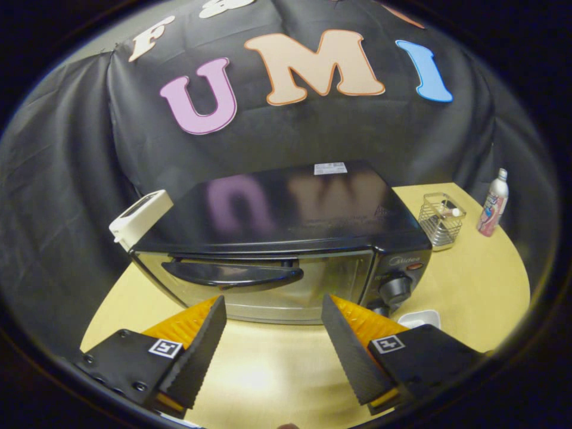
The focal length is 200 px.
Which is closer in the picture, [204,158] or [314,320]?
[314,320]

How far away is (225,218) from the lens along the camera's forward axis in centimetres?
20.7

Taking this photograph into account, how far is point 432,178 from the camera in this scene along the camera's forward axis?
55.6cm

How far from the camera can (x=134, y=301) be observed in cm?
31.3

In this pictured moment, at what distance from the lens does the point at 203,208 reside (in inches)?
9.52

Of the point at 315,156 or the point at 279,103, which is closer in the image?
the point at 279,103

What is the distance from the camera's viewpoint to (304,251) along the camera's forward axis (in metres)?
0.143

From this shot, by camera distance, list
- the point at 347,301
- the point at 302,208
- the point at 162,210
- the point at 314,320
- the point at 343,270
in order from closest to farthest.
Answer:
the point at 347,301 < the point at 343,270 < the point at 302,208 < the point at 314,320 < the point at 162,210

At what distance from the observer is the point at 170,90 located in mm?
464

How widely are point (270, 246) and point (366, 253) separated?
76 millimetres

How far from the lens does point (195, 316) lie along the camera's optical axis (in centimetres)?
9.8

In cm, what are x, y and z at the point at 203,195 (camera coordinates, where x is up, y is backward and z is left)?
(3.5, -28.7, 12.9)

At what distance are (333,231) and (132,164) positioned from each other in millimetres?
899

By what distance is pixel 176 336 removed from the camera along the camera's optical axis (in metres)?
0.070

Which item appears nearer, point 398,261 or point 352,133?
point 398,261

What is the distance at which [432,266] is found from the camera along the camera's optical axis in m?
0.284

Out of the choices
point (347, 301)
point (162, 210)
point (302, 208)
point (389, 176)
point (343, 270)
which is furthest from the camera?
point (389, 176)

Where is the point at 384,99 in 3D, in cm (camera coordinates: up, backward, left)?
(40.5, -43.6, -30.3)

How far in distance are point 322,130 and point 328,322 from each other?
0.580 meters

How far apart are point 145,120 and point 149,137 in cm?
9.2

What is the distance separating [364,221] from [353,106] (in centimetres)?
51.0

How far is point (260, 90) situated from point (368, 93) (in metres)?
0.324

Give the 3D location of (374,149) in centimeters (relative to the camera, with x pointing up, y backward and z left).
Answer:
(24.2, -55.6, -28.8)
